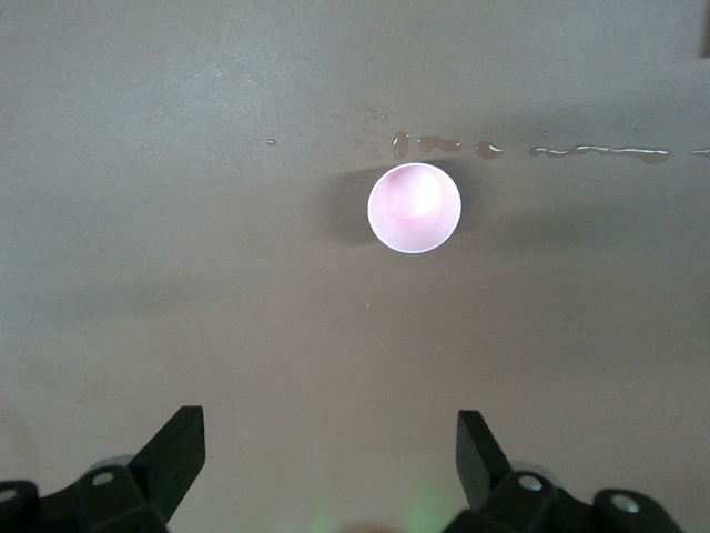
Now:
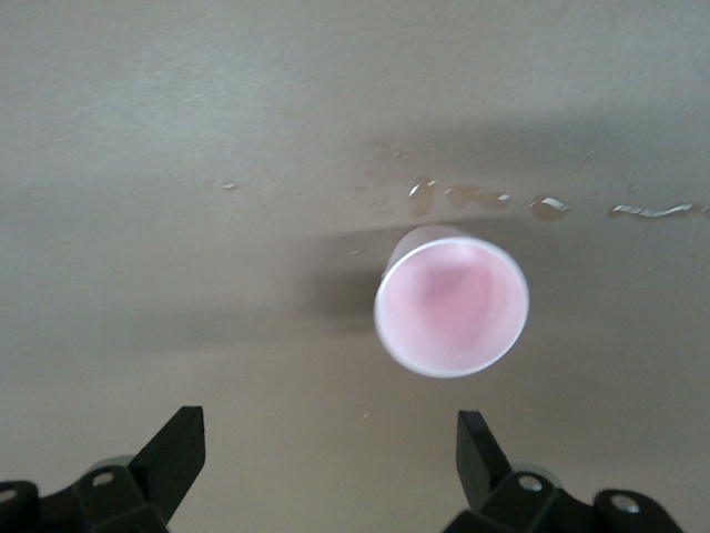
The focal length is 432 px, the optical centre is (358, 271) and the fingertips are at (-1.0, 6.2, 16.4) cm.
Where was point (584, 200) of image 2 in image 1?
[512, 144]
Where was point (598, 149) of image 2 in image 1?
[520, 108]
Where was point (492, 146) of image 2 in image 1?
[446, 108]
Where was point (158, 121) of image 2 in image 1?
[223, 100]
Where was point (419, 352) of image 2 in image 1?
[398, 241]
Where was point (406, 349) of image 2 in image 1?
[391, 242]
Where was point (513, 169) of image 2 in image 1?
[462, 124]
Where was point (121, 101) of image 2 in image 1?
[199, 87]
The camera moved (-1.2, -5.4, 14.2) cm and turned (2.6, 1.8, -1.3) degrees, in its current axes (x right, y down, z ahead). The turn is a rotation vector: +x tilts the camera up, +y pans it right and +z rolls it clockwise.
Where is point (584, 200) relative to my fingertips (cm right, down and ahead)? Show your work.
Match in image 1: (512, 144)
Lens distortion: small
With the camera's turn undone = (512, 144) rotated by (-2.6, -1.8, 1.3) degrees = (498, 170)
Parallax in x = 498 − 584 = -86 px
Pixels from centre = 498 − 358 = 140 px
Depth = (focal length × move right − pixels from centre × move ahead) / parallax = (432 × (-1.2) − 140 × 14.2) / (-86) = (-518.4 − 1988) / (-86) = -2506.4 / (-86) = 29.1 cm
Right of the camera = (x − centre x) × depth / focal length = (584 − 358) × 29.1 / 432 = 15.2 cm
Down from the camera = (y − centre y) × depth / focal length = (200 − 271) × 29.1 / 432 = -4.8 cm
From the fingertips = (right, down, depth) − fingertips = (15.2, -4.8, 29.1) − (-1.0, 6.2, 16.4) = (16.2, -11.0, 12.7) cm
Between the fingers? no
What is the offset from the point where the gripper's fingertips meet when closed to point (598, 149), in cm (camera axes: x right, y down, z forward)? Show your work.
Match in image 1: (520, 108)
Lens distortion: small
With the camera's turn undone = (520, 108) rotated by (-2.6, -1.8, 1.3) degrees = (506, 135)
Parallax in x = 506 − 598 = -92 px
Pixels from centre = 506 − 358 = 148 px
Depth = (focal length × move right − pixels from centre × move ahead) / parallax = (432 × (-1.2) − 148 × 14.2) / (-92) = (-518.4 − 2101.6) / (-92) = -2620 / (-92) = 28.5 cm
Right of the camera ≈ 16.0 cm
Down from the camera ≈ -8.1 cm
From the fingertips = (right, down, depth) − fingertips = (16.0, -8.1, 28.5) − (-1.0, 6.2, 16.4) = (17.0, -14.3, 12.1) cm
Between the fingers? no
